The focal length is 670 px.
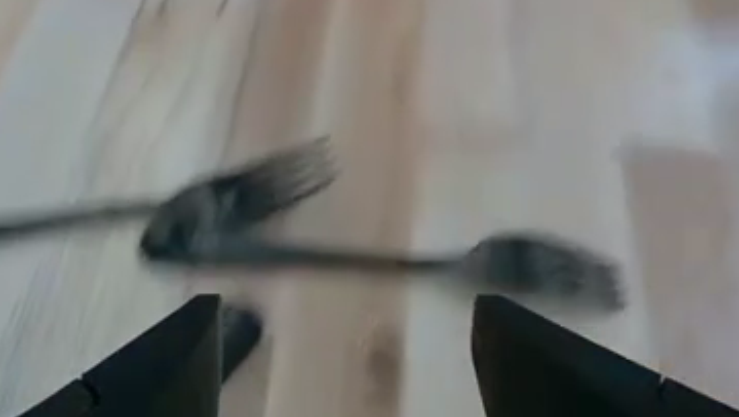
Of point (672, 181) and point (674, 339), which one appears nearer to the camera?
point (674, 339)

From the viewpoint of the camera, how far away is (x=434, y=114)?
0.283 meters

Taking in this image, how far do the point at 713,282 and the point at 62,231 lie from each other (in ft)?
0.780

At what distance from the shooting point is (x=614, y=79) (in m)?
0.316

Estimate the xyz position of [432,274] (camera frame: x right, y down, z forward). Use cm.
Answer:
(2.1, 2.3, 24.1)

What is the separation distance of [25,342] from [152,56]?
13.1 cm

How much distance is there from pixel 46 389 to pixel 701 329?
22.3 centimetres

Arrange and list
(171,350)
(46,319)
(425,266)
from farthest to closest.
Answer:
(425,266) > (46,319) > (171,350)

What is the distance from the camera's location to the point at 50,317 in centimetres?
20.3

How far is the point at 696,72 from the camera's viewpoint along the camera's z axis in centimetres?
32.8

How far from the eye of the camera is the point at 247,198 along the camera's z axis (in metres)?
0.240

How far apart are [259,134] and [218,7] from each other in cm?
7.5

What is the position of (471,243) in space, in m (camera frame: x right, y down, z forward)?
(0.036, 0.013, 0.251)

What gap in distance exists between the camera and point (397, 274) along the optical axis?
23.8 centimetres

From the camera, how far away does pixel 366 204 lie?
0.251m

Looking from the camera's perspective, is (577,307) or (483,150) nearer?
(577,307)

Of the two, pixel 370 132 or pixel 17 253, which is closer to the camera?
pixel 17 253

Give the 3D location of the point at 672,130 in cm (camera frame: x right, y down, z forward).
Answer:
(12.9, -3.4, 30.4)

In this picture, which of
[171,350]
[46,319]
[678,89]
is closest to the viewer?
[171,350]

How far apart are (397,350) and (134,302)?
8.8cm

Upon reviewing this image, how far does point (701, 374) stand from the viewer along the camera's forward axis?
0.240 metres

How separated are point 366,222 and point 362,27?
0.105 metres

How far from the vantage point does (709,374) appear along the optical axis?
0.241m
